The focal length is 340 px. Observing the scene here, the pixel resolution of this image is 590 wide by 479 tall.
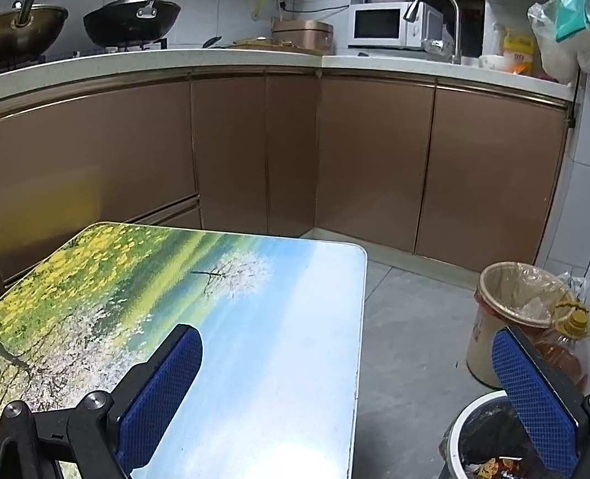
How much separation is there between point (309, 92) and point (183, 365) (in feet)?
4.003

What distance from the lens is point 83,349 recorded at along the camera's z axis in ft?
1.127

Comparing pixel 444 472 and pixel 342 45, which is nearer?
pixel 444 472

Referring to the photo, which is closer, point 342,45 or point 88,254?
point 88,254

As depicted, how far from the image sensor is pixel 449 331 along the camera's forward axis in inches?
38.71

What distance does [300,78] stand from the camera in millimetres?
1105

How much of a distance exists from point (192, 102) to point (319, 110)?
597mm

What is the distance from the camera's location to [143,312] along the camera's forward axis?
412mm

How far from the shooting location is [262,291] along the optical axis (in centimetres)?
45.1

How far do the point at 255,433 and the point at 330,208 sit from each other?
3.892ft

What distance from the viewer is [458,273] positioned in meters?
1.163

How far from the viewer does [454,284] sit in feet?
3.916

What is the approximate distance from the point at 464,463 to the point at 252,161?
0.977 metres

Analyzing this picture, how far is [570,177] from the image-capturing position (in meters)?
0.677

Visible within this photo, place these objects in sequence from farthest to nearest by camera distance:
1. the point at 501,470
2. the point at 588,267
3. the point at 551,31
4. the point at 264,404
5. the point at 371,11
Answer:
1. the point at 371,11
2. the point at 588,267
3. the point at 551,31
4. the point at 501,470
5. the point at 264,404

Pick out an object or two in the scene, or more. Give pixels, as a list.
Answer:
- oil bottle (568, 340)
- bag (512, 312)

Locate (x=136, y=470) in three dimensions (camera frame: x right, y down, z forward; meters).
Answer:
(-0.143, 0.193, 0.219)

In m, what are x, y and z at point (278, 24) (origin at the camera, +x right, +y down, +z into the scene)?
(-0.124, -1.091, 1.500)
